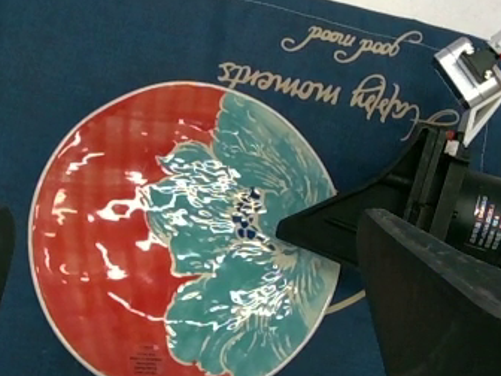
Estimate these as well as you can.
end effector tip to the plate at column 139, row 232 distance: 267 millimeters.
